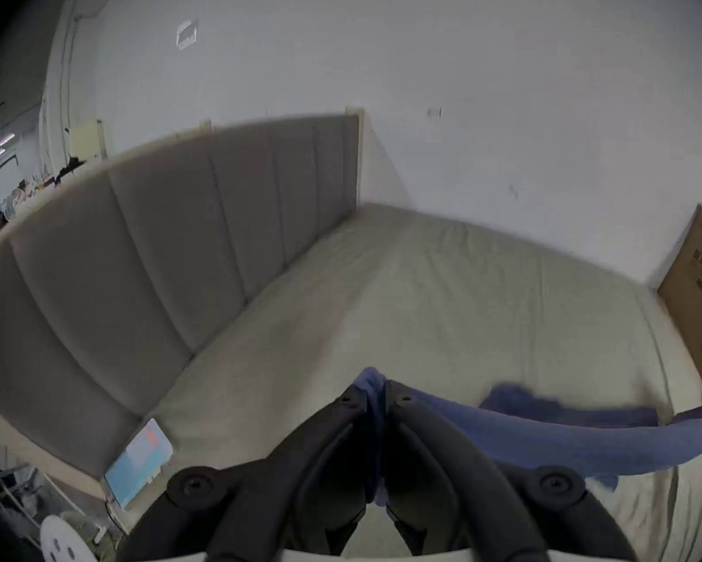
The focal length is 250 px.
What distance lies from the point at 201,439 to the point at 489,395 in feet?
1.46

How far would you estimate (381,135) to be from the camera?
81.2cm

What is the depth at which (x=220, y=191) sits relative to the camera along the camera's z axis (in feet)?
1.20

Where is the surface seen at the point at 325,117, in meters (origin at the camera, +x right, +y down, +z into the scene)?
(-0.078, -0.434, 0.577)

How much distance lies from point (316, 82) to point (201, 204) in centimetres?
78.0

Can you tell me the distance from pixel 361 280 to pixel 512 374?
1.210ft

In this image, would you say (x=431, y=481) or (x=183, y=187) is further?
(x=183, y=187)

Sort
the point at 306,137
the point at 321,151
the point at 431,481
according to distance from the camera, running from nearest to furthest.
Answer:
the point at 431,481, the point at 306,137, the point at 321,151

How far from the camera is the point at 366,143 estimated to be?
2.794 feet

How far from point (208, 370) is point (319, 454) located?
398 mm

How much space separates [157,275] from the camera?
29.9 centimetres

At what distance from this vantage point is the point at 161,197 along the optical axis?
271 mm

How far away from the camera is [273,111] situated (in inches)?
35.56

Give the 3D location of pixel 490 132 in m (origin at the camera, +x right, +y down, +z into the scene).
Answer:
(0.451, -0.498, 0.647)

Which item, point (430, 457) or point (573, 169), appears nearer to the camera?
point (430, 457)

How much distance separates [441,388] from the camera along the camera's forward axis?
0.35m

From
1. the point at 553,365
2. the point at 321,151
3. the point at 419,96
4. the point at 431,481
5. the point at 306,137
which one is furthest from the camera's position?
the point at 419,96

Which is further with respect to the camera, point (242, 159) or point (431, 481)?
point (242, 159)

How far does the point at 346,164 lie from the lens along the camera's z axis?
76.6 cm

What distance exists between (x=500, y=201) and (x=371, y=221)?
48.0cm

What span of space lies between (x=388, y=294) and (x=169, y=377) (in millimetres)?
461

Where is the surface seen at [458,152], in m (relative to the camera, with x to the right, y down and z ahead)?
(0.362, -0.446, 0.737)

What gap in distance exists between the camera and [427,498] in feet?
0.18
